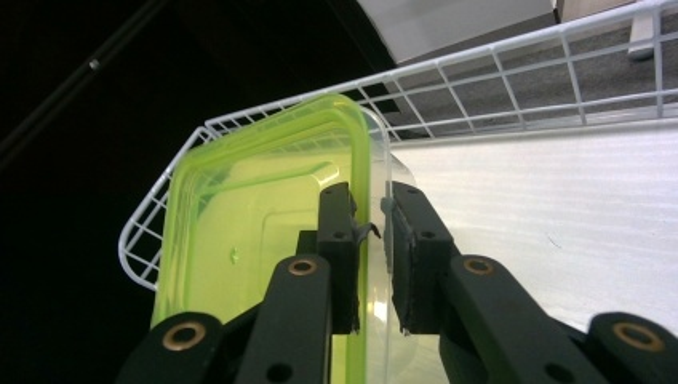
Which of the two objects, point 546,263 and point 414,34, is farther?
point 414,34

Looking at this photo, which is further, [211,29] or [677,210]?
[211,29]

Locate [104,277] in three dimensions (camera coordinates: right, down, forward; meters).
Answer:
(-0.713, 0.263, 1.053)

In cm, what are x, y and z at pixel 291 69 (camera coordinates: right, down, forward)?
(-20.9, -54.8, 156.0)

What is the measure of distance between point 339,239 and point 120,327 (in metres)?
1.289

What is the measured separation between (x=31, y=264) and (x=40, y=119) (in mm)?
386

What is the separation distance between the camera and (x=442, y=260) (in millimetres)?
76

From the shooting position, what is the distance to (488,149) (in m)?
0.177

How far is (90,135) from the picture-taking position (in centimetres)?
99.9

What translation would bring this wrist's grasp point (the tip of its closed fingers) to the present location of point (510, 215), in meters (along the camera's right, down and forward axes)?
(0.066, 0.004, 0.037)

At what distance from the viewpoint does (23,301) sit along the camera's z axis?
91.0 centimetres

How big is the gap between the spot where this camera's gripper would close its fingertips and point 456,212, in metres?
0.073

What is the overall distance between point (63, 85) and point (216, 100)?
47.5 cm

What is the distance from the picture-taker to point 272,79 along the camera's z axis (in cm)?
148.2

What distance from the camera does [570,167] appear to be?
146mm

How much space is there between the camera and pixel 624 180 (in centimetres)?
13.1

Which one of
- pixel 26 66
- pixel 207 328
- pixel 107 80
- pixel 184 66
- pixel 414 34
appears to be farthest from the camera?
pixel 414 34

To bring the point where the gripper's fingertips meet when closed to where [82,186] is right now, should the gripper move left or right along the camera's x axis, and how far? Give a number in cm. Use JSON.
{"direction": "left", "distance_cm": 74.6}

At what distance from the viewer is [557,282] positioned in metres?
0.124

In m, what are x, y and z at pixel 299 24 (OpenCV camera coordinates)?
(-0.161, -0.698, 1.450)

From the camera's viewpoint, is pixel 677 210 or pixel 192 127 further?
pixel 192 127

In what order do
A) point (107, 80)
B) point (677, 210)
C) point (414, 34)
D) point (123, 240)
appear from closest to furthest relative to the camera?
point (677, 210) < point (123, 240) < point (107, 80) < point (414, 34)

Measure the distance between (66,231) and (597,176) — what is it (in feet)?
3.978

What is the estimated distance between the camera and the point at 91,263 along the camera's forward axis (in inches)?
40.38

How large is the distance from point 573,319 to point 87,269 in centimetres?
123.3

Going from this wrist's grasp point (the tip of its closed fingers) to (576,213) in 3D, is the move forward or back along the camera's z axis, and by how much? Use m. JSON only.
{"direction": "forward", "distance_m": 0.022}

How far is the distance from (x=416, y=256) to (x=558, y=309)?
7.8 cm
